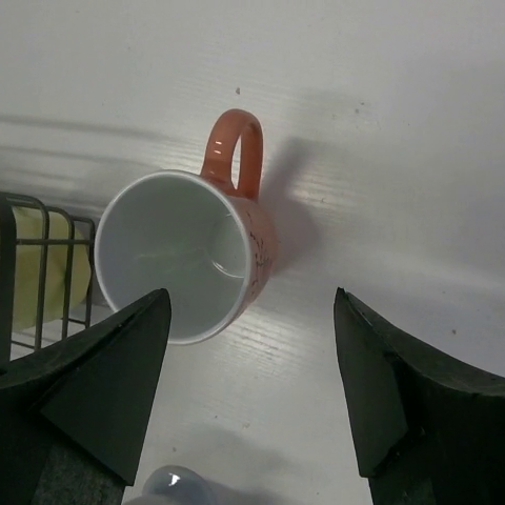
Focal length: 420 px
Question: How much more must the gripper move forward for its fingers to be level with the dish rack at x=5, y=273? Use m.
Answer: About 0.041 m.

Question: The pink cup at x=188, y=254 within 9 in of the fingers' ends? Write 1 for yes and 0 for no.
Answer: 1

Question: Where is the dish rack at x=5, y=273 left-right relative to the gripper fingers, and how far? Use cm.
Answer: 12.5 cm to the left.

